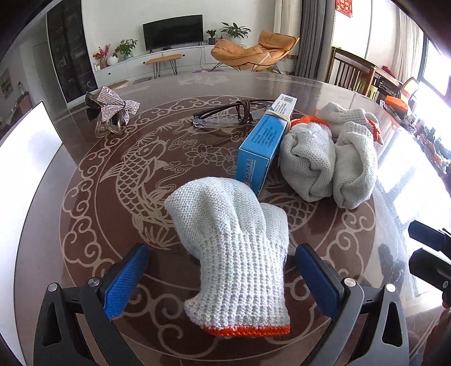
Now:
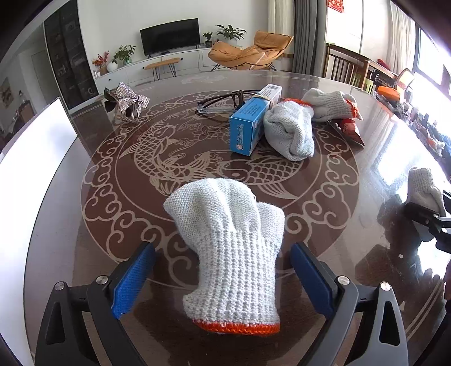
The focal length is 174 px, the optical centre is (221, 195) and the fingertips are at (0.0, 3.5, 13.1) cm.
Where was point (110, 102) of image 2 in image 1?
[92, 108]
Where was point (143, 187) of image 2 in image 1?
[124, 230]
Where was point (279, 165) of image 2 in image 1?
[291, 208]
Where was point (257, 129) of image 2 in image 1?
[271, 163]
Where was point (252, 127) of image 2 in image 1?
[267, 164]
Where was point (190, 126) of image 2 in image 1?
[183, 144]
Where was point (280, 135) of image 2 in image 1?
[302, 172]
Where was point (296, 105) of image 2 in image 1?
[323, 132]
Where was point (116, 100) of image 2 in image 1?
[100, 106]
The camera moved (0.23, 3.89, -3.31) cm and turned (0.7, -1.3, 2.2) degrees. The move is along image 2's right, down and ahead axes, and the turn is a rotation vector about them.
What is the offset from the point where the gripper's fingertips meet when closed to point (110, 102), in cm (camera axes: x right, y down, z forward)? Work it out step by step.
Match in image 1: (92, 108)
Lens distortion: too large to triangulate
Depth ≈ 19.4 cm
Right of the camera ≈ -16.7 cm
Down from the camera ≈ -14.0 cm
From the fingertips = (right, down, depth) − fingertips = (-16.7, -14.0, 19.4) − (0.0, 3.5, 13.1) = (-16.7, -17.5, 6.3) cm
Between the fingers? no
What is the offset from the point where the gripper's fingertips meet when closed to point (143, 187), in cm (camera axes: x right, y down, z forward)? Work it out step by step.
Match in image 1: (124, 230)
Lens distortion: too large to triangulate
Depth ≈ 15.5 cm
Right of the camera ≈ -7.5 cm
Down from the camera ≈ -0.8 cm
From the fingertips = (right, down, depth) − fingertips = (-7.5, -0.8, 15.5) − (0.0, 3.5, 13.1) = (-7.5, -4.3, 2.4) cm
Between the fingers? no
